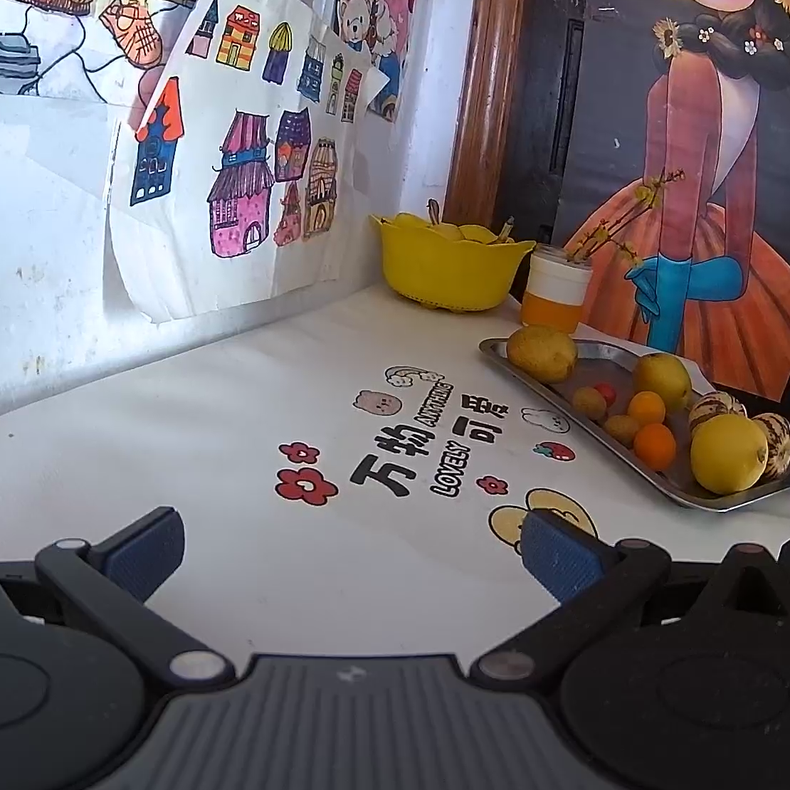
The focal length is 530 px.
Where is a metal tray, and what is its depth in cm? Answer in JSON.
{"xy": [611, 364], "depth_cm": 53.7}
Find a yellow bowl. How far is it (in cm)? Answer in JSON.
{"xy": [428, 268], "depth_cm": 61.1}
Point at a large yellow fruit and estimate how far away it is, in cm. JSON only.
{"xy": [729, 445], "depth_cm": 28.0}
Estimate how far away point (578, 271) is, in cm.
59.4
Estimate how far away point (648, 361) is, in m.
0.42
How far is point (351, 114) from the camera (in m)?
0.53
